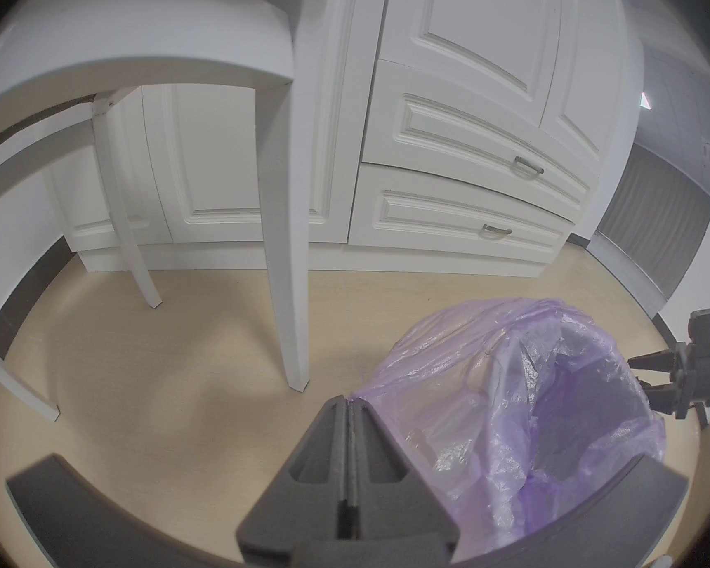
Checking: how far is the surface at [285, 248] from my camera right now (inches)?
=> about 5.5 in
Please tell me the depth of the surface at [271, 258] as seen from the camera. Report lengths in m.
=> about 0.150 m
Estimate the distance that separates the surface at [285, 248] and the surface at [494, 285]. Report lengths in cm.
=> about 68.7 cm
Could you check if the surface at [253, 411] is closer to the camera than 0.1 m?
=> no
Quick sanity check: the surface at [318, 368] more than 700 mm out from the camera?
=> no
